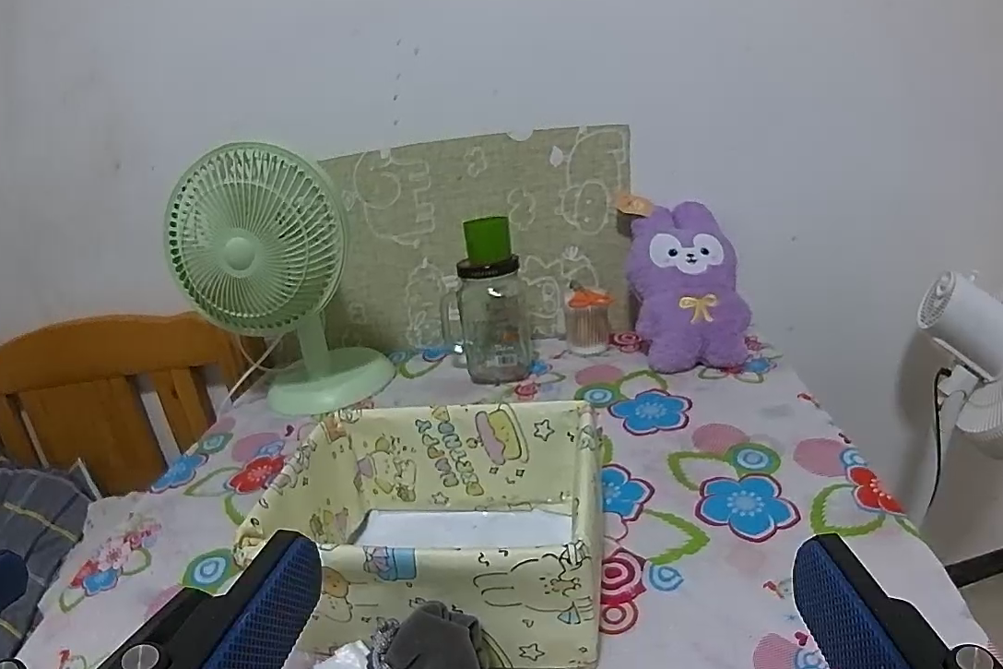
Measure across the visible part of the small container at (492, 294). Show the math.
True span ≈ 18.4 cm
Opposite edges: (468, 222), (496, 383)
Span in pixels = √((496 - 468)² + (383 - 222)²) = 163 px
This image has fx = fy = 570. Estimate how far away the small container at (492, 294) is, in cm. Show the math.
Distance from the camera = focal length × true span / span in pixels = 570 × 18.4 / 163 = 64.3 cm
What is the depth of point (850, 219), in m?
0.717
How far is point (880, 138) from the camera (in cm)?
66.7
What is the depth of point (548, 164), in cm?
69.6
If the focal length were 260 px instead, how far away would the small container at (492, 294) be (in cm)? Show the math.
Distance from the camera = focal length × true span / span in pixels = 260 × 18.4 / 163 = 29.3 cm
